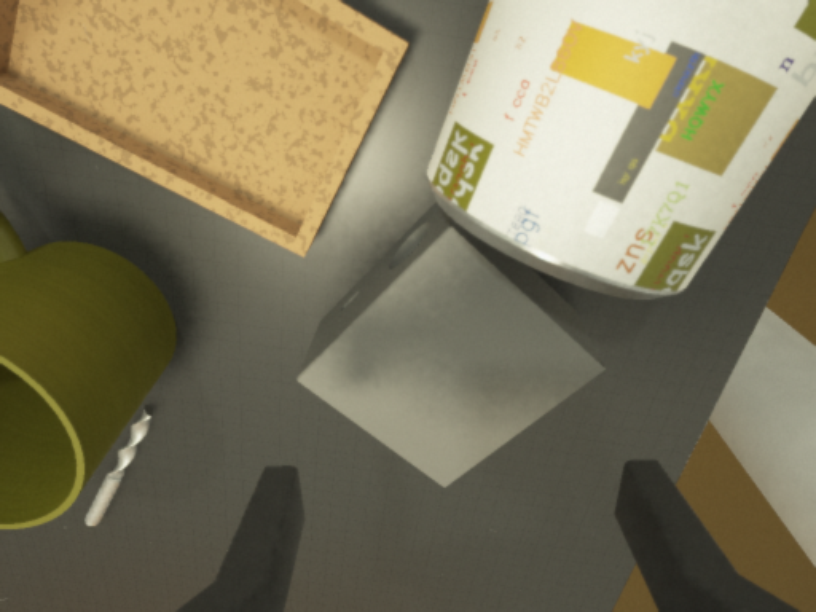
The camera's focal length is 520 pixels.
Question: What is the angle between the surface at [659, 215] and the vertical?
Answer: about 80 degrees

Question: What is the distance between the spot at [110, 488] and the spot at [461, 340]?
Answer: about 189 millimetres

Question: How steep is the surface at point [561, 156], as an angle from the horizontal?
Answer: about 23 degrees

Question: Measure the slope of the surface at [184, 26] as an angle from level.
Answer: about 0 degrees

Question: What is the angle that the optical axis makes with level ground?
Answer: about 63 degrees

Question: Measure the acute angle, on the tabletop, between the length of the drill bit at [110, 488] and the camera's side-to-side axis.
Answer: about 57 degrees

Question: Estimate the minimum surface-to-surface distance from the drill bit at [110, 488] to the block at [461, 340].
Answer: about 87 millimetres

